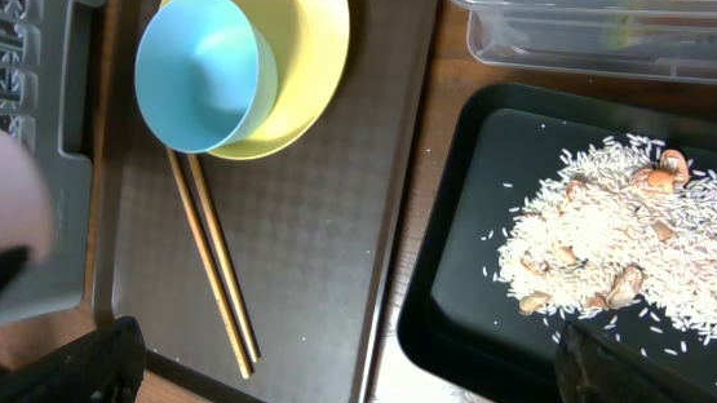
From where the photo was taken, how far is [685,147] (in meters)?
0.244

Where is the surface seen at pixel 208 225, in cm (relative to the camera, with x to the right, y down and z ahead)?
(-13.4, 2.1, 36.9)

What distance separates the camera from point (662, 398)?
0.216 ft

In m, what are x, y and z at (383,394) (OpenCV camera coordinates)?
(0.019, 0.150, 0.326)

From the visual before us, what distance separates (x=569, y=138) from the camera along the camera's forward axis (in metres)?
0.267

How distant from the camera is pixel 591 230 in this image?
0.858 feet

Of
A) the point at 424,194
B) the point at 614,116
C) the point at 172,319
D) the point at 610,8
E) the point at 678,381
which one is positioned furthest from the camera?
the point at 172,319

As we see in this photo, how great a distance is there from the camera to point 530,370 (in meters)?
0.285

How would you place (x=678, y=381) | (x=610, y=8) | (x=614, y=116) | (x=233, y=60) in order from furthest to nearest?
(x=233, y=60), (x=614, y=116), (x=610, y=8), (x=678, y=381)

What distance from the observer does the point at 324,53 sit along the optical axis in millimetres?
315

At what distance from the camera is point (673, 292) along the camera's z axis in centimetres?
25.0

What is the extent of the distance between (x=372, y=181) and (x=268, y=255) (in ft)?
0.370

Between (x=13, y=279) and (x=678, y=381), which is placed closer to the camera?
(x=678, y=381)

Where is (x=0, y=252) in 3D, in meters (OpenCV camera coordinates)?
(-0.223, 0.032, 0.251)

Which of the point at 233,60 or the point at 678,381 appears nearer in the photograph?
the point at 678,381

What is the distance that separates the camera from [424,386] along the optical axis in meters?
0.314

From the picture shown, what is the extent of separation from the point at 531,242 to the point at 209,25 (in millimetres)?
297

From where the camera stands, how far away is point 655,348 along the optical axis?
0.257 metres

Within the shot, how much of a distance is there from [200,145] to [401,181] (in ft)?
0.526

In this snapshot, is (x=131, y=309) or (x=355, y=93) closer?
(x=355, y=93)

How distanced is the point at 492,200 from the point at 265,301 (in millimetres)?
204

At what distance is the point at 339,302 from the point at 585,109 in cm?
21.7

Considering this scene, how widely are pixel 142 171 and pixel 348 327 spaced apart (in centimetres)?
24.8
